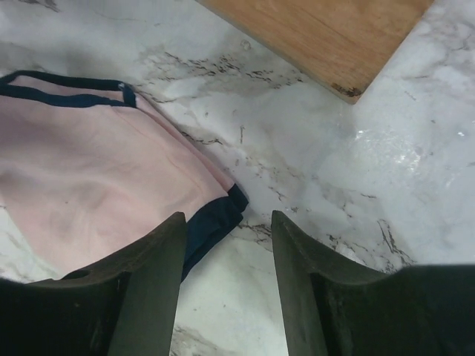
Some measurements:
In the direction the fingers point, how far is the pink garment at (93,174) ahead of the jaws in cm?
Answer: 5cm
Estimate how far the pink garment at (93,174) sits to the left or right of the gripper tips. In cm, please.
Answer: 9cm left
